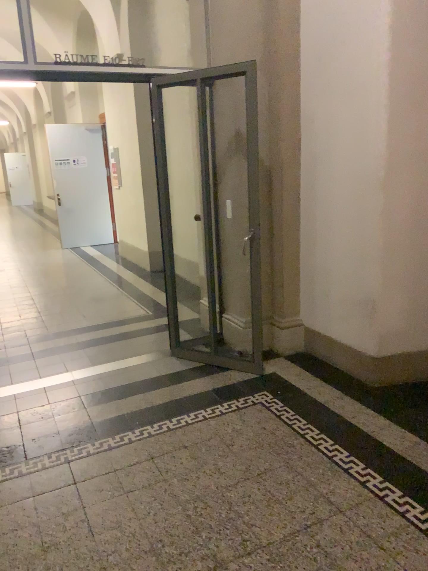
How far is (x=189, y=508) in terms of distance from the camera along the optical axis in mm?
2148

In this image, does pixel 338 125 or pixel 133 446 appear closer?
pixel 133 446

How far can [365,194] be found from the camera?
301 centimetres

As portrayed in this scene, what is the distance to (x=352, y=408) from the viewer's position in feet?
9.61

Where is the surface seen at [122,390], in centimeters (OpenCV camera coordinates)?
(-63, 77, 330)

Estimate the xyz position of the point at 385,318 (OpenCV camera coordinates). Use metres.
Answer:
(1.14, 0.26, 3.12)

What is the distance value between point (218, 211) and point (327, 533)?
257 centimetres

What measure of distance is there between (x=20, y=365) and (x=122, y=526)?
2087 millimetres

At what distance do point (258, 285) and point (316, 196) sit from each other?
0.80 m

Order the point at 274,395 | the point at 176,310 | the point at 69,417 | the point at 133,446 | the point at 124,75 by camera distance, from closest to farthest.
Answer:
the point at 133,446 → the point at 69,417 → the point at 274,395 → the point at 124,75 → the point at 176,310

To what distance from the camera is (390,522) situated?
6.59 feet

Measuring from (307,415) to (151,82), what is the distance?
2493 millimetres

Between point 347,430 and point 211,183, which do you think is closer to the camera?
point 347,430

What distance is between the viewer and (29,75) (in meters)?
3.12

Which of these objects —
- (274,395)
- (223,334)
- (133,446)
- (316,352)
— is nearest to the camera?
(133,446)

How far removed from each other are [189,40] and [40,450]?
3.82 metres

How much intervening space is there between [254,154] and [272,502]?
205 cm

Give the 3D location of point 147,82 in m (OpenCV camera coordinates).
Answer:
(-0.47, -1.40, 3.37)

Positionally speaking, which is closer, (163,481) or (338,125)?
(163,481)

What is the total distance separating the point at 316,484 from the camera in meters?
2.27

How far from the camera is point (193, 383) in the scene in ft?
11.1

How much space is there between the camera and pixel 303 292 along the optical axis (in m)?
3.74

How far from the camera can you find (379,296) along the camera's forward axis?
309cm
